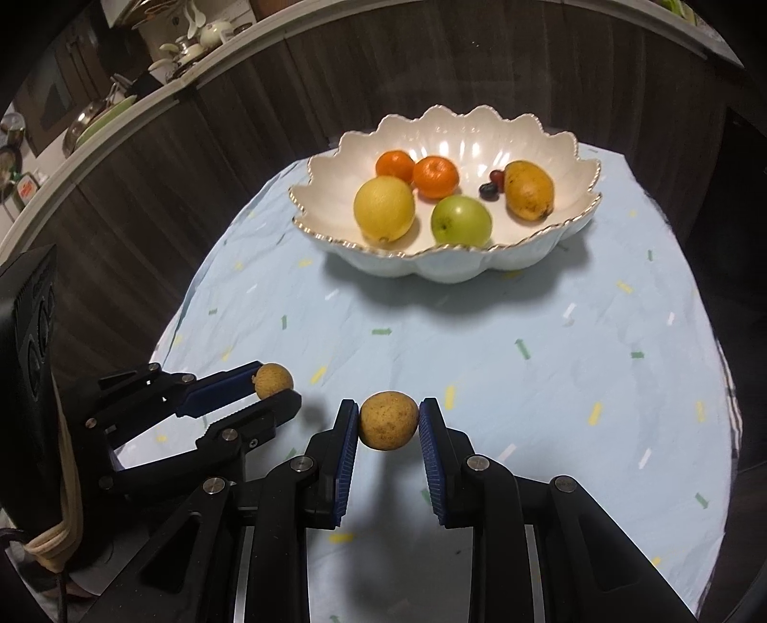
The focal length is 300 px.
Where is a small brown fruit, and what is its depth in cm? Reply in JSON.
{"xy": [387, 414], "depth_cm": 11.2}
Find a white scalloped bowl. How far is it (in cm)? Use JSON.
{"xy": [480, 141], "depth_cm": 28.4}
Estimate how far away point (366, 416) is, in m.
0.12
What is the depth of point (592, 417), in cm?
14.3
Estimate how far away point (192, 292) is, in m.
0.30
